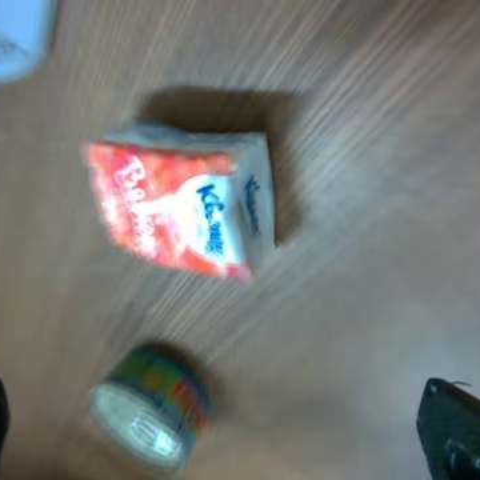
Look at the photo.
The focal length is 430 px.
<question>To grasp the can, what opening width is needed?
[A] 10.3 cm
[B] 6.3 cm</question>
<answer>B</answer>
